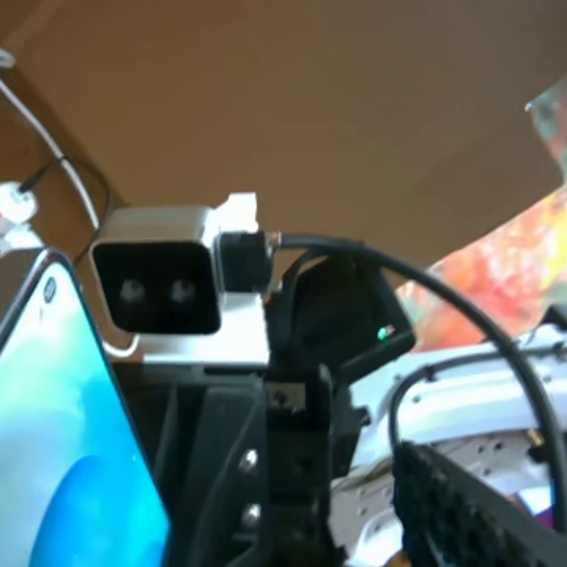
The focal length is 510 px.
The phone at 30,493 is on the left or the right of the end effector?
left
